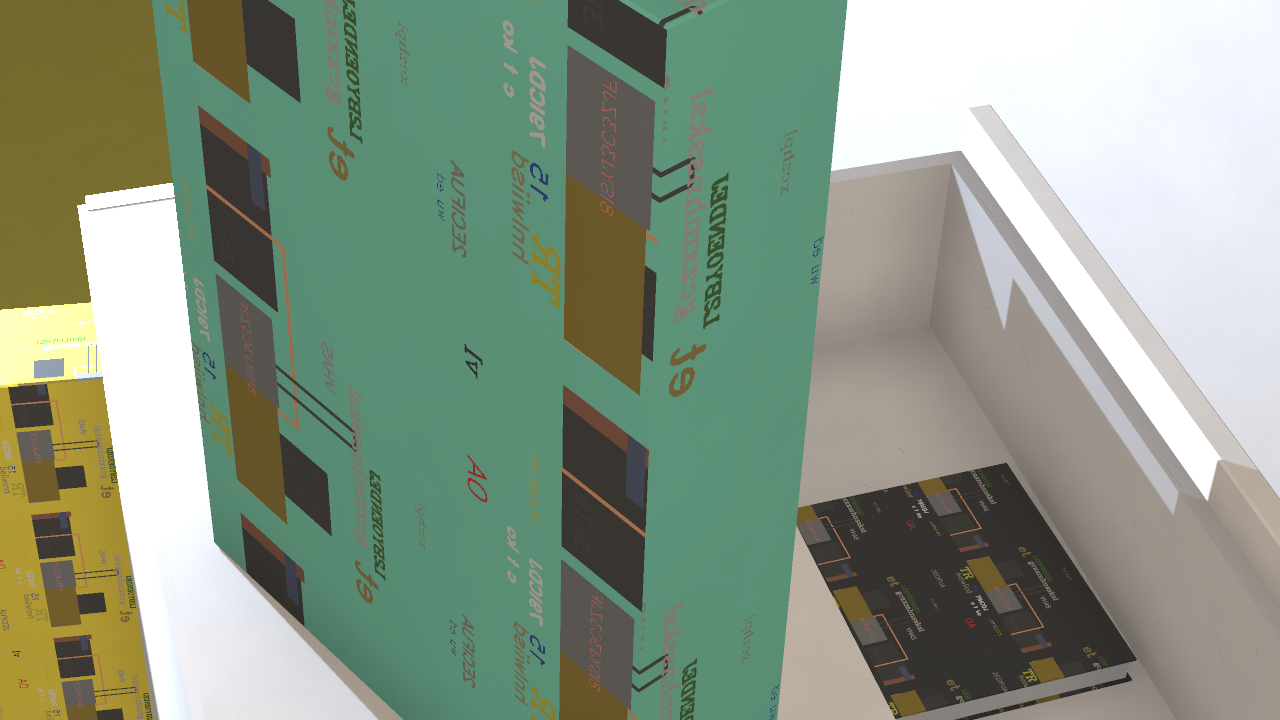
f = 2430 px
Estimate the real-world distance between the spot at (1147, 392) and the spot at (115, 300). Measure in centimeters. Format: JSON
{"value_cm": 39}
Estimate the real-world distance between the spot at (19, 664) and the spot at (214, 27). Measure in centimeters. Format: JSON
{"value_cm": 57}
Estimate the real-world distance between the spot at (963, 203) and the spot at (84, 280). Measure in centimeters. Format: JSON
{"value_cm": 188}
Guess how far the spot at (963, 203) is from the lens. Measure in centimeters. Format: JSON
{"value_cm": 104}
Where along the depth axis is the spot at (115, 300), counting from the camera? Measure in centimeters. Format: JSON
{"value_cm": 91}
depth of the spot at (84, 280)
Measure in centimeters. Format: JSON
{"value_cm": 276}
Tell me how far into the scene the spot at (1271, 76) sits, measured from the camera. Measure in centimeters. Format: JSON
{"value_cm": 121}
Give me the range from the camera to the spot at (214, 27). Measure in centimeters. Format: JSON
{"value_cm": 65}
